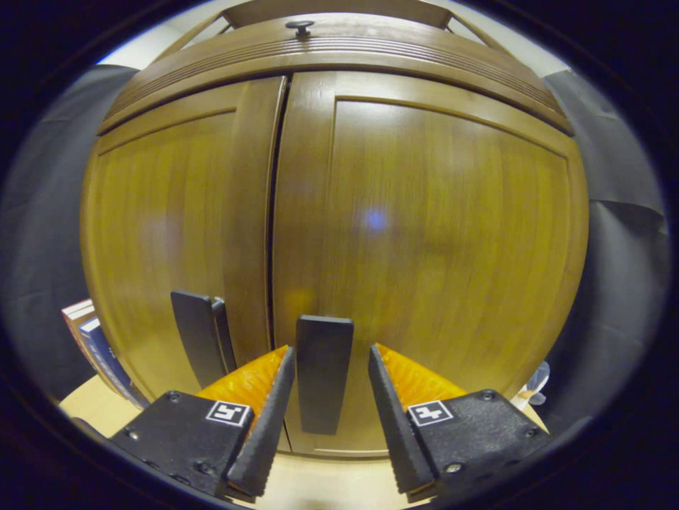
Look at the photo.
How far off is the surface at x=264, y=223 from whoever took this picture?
11.9 cm
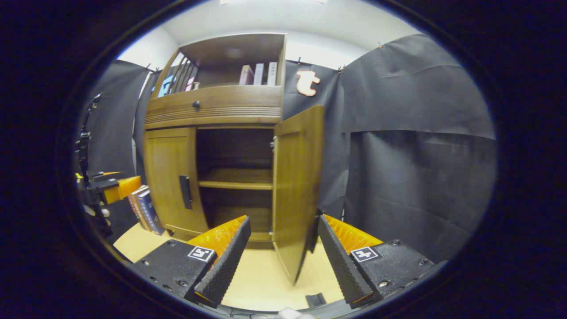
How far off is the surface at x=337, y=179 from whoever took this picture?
116.6 cm
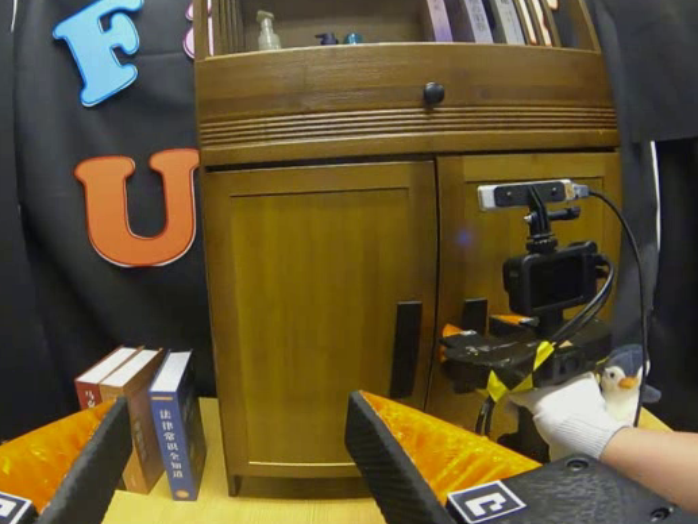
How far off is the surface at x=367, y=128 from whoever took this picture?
46.2 cm
